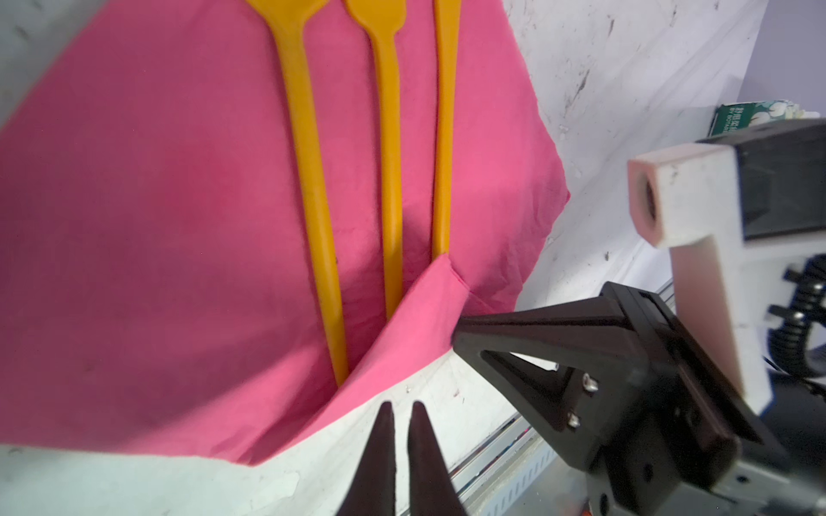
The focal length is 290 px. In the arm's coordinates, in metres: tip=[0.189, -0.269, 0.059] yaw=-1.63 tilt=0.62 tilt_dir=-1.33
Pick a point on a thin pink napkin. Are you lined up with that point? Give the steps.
Thin pink napkin: at (164, 348)
Spot straight below the gripper: (357, 364)
Gap right in the image ≈ -0.059 m
Gap up in the image ≈ 0.026 m
Image right, in the arm's axes = (cos(yaw), sin(yaw)) = (cos(-1.63), sin(-1.63)) = (-0.059, -0.998)
Image up, in the arm's axes = (-sin(yaw), cos(yaw)) = (0.998, -0.059)
Move = gap right × image right + gap up × image up = -0.059 × (-0.059, -0.998) + 0.026 × (0.998, -0.059) = (0.029, 0.057) m
Target = tip + move = (0.189, -0.269) + (0.029, 0.057) = (0.218, -0.212) m
Distance to move = √(0.029² + 0.057²) = 0.064 m
Lined up (within 0.02 m)? 0.064 ≥ 0.02, so no
